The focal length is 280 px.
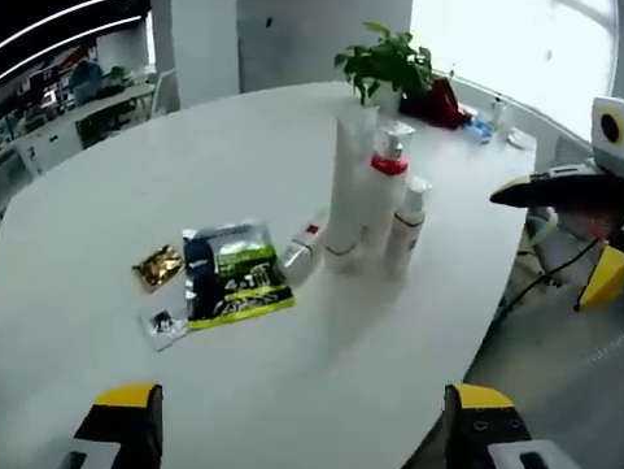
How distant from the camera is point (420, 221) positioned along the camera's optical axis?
0.899 feet

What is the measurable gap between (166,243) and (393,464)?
384mm

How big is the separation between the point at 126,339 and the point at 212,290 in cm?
11.9

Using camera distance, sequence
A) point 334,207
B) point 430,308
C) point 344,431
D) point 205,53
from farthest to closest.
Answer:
point 205,53 > point 430,308 > point 334,207 > point 344,431

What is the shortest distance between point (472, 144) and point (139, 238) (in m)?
0.973

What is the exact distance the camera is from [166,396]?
0.198 metres

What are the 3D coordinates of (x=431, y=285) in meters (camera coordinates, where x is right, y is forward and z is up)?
(0.150, 0.318, -0.060)

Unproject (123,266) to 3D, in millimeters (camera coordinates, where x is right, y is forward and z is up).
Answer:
(-262, 318, -38)

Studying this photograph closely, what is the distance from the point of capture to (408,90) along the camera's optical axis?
0.862m

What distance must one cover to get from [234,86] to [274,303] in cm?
310.1

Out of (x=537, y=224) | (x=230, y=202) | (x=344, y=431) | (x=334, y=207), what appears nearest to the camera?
(x=344, y=431)

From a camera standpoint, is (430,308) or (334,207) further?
(430,308)

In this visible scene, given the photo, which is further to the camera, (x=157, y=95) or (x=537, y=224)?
(x=157, y=95)

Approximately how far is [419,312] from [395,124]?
0.209 metres

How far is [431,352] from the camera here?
0.815ft

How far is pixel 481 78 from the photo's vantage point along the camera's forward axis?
1.703 meters

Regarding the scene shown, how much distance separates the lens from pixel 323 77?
8.802 ft

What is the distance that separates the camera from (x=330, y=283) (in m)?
0.315

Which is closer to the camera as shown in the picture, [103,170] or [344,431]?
[344,431]

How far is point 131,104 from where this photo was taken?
2406mm

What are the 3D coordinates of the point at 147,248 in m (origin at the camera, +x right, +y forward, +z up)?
(-0.236, 0.345, -0.015)

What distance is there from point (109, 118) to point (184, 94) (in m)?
0.973

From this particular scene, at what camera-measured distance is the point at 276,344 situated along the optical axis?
0.826 feet
